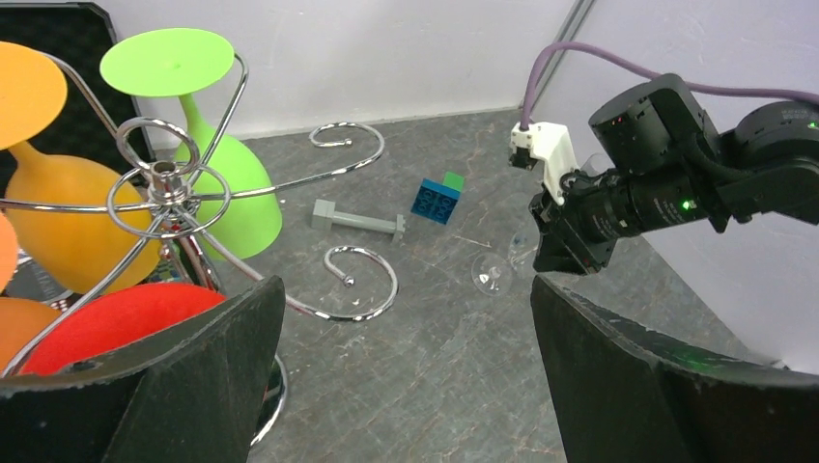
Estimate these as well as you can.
**Considering the gripper fingers open to 5.2 inches, is the blue brick near column 436, row 200 too wide to fit between them? Return JSON.**
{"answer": false}

**The silver rack near column 172, row 204 stays put while the blue brick near column 436, row 200 is moved to it. Is that move closer to the camera or farther from the camera? Return JSON.**
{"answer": "closer"}

**Pretend the robot grabs the silver rack near column 172, row 204 and brings it to the blue brick near column 436, row 200. Does the gripper carry it left or right in the frame? Return JSON.**
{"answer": "right"}

**Depth relative to the camera, the grey peg vs the silver rack near column 172, row 204: closer or farther? Return JSON.**
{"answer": "farther"}

